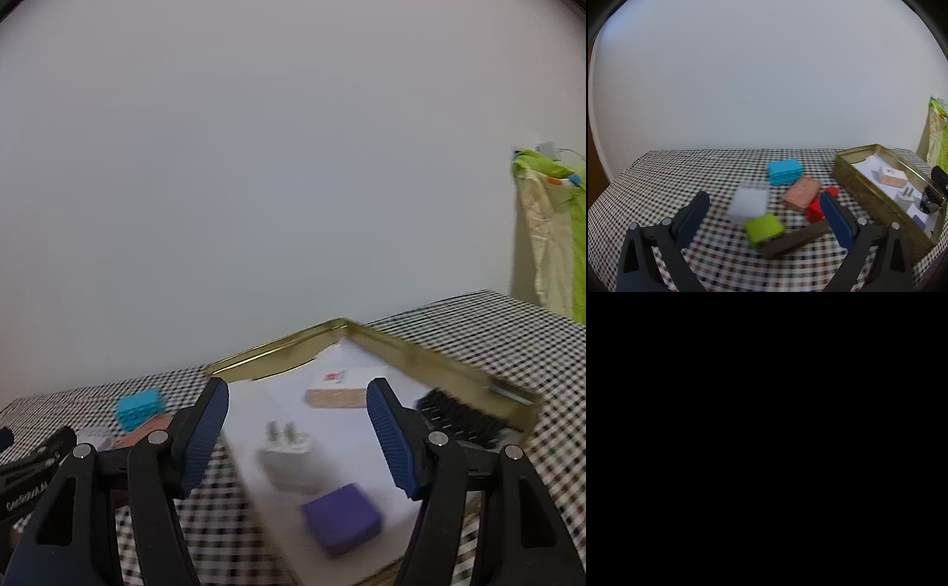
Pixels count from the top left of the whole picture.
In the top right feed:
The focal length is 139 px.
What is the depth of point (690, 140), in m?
0.414
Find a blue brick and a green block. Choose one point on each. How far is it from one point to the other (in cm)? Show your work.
Blue brick: pixel (784, 172), depth ≈ 24.9 cm
Green block: pixel (765, 227), depth ≈ 15.8 cm
Gap across the image ≈ 7.0 cm
Depth gap = 24.9 − 15.8 = 9.1 cm
Total distance = √(gap across the image² + depth gap²) = √(7.0² + 9.1²) = 11.5 cm
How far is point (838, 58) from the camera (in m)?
0.277
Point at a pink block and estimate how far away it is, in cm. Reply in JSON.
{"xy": [802, 194], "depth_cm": 20.9}
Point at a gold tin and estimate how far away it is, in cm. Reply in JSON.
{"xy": [857, 186], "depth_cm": 19.3}
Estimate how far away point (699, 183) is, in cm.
26.9
